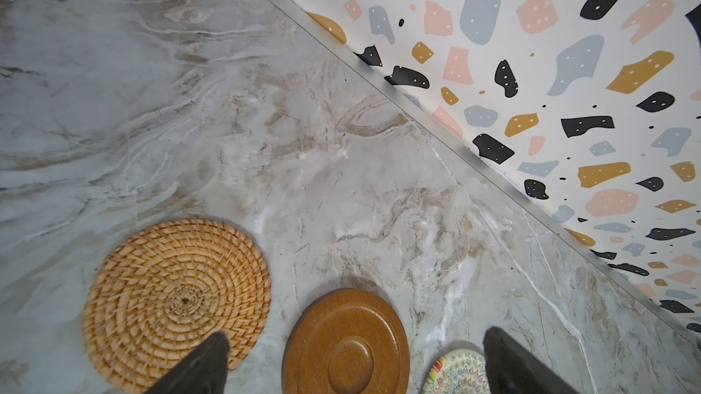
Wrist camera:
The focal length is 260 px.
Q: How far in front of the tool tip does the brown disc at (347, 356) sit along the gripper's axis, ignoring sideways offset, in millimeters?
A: 75 mm from the fingertips.
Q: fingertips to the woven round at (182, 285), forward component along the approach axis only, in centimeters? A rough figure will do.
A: Roughly 7 cm ahead of the tips.
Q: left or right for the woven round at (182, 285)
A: From what I can see, left.
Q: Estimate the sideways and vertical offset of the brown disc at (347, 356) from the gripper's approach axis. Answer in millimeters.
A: The alignment correction needed for the brown disc at (347, 356) in the gripper's own frame is 3 mm left and 114 mm down.
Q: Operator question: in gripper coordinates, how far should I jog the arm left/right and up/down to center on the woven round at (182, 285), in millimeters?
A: It's 115 mm left and 41 mm down in the gripper's frame.
